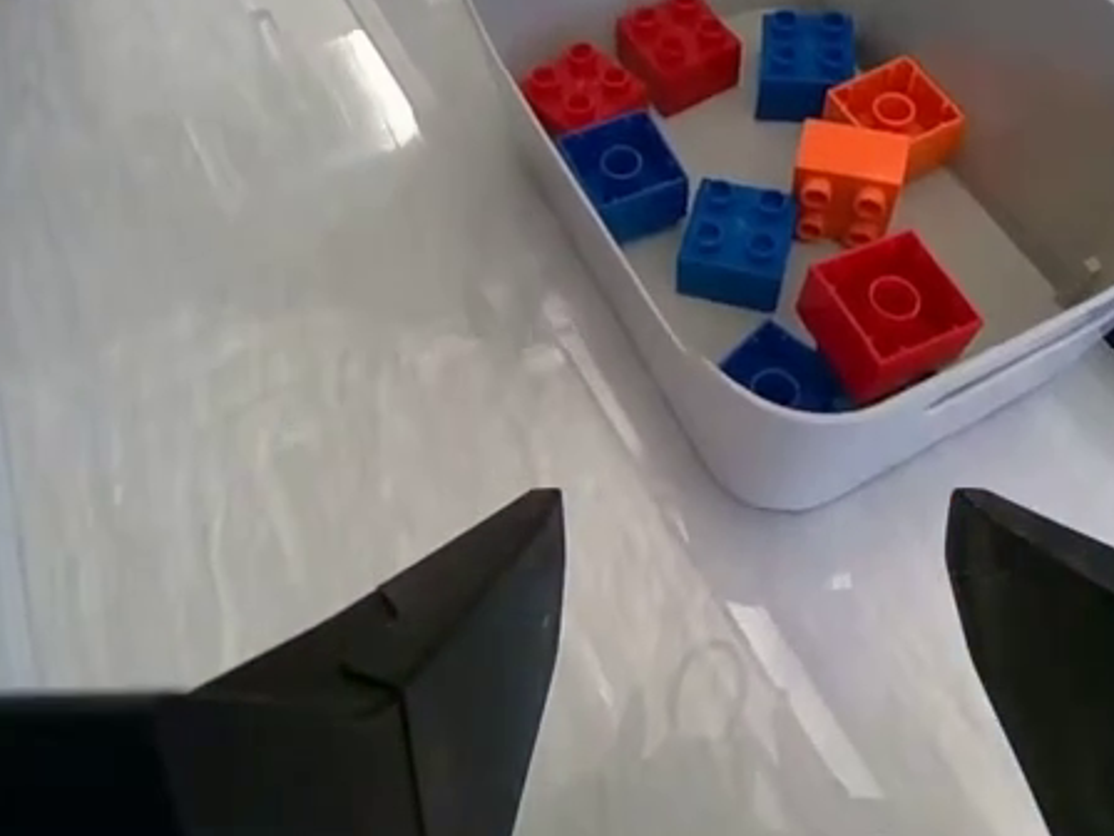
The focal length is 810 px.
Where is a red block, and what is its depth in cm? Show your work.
Position in the image: (888, 314)
Endpoints: (821, 351), (945, 273)
Size in the image = √((945 − 821)² + (351 − 273)²) = 146 px
Physical size ≈ 3.6 cm
Depth = focal length × physical size / size in the image = 810 × 3.6 / 146 = 20.0 cm
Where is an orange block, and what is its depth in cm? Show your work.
Position in the image: (851, 162)
Endpoints: (794, 178), (897, 189)
Size in the image = √((897 − 794)² + (189 − 178)²) = 104 px
Physical size ≈ 3.0 cm
Depth = focal length × physical size / size in the image = 810 × 3.0 / 104 = 23.4 cm
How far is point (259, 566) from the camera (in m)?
0.22
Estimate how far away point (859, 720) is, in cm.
20.1
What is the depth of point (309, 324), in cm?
25.7
